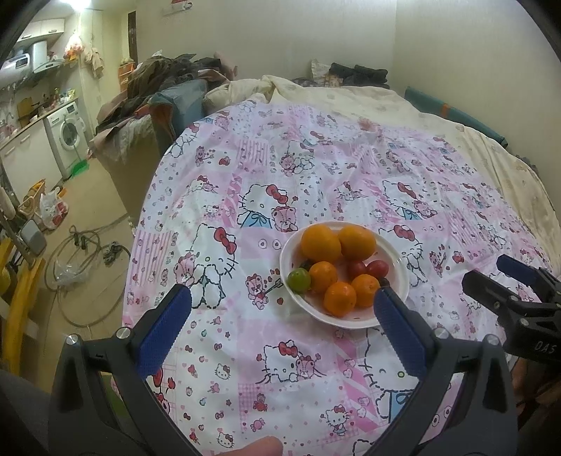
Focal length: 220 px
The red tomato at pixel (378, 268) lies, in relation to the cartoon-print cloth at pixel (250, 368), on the right side of it in the image.
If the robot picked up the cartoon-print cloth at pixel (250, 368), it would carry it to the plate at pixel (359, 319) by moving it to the right in the frame.
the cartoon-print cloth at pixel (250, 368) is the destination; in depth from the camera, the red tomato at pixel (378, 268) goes closer
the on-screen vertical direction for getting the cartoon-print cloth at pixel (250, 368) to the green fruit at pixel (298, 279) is up
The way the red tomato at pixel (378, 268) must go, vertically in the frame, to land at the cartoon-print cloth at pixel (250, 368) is down.
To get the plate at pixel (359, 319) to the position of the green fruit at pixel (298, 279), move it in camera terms 79 millimetres to the left, 53 millimetres up and 17 millimetres forward.
